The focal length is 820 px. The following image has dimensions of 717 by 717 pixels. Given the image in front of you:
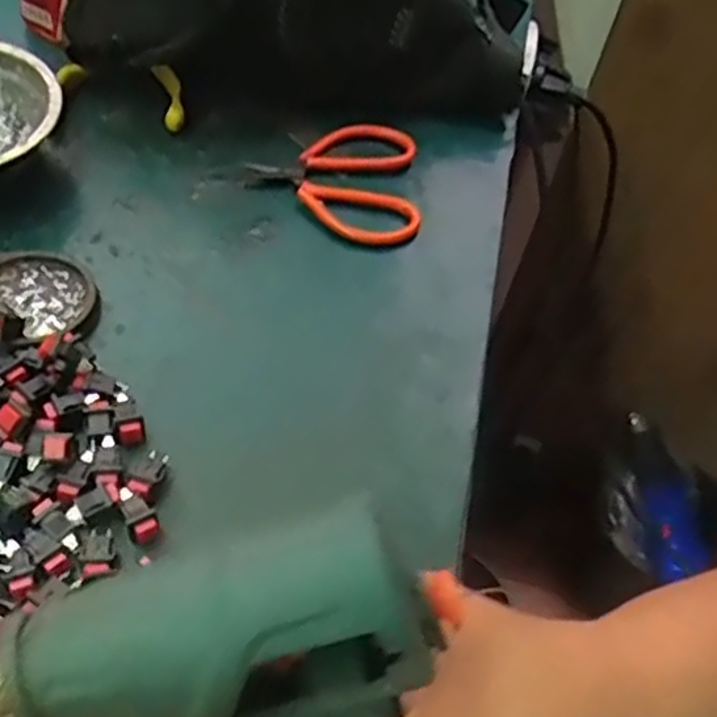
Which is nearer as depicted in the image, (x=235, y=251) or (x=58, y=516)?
(x=58, y=516)

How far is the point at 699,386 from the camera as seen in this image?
1.016 metres

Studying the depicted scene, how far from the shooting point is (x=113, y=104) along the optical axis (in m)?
0.521

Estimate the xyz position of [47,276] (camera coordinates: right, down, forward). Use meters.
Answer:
(-0.165, -0.044, 0.426)

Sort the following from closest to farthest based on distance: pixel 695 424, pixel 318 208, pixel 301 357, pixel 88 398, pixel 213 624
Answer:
pixel 213 624
pixel 88 398
pixel 301 357
pixel 318 208
pixel 695 424

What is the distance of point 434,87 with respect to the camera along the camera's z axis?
53.4 centimetres

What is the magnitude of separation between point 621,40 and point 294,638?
0.706 meters

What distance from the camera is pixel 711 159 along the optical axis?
80.1cm

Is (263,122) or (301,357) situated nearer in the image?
(301,357)

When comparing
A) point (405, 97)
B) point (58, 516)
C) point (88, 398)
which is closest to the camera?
point (58, 516)

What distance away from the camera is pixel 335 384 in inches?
16.99

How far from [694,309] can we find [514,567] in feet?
1.283

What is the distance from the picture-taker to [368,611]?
0.523 ft

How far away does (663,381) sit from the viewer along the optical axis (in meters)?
1.020

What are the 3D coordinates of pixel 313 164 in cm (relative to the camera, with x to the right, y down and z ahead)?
(-2.8, -11.7, 50.4)

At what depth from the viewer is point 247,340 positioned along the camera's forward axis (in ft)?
1.437

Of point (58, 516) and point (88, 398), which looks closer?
point (58, 516)

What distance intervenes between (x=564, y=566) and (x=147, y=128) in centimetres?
78.0

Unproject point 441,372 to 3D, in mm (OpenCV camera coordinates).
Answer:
(43, 8, 429)

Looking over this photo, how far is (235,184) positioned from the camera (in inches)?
19.47

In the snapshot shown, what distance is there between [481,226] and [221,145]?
0.167 m

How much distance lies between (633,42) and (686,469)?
0.560 meters

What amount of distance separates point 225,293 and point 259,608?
30.7 centimetres
